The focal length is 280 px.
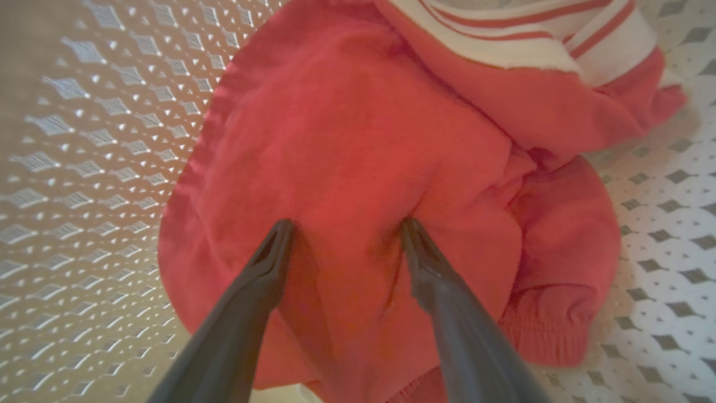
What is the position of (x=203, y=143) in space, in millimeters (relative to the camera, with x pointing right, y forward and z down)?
(-70, 125, -23)

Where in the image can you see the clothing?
(358, 140)

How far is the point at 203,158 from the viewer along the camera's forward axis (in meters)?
0.126

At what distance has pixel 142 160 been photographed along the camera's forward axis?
0.361ft

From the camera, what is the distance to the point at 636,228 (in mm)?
109

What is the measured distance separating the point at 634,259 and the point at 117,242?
217 millimetres

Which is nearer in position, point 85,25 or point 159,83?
point 85,25

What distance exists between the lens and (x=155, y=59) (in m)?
0.095

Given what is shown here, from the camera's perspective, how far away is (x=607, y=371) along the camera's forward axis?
3.93 inches

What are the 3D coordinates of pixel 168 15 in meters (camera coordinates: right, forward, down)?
(-0.063, 0.090, -0.060)

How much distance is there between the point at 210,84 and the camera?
11.9 centimetres

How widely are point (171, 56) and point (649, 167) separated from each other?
0.194 metres

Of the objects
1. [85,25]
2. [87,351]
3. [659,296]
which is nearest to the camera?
[85,25]

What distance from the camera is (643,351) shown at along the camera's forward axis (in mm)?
92

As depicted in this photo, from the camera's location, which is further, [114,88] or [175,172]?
[175,172]

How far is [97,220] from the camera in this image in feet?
0.339

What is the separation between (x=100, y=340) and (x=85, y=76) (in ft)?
0.396

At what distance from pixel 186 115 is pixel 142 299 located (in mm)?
100
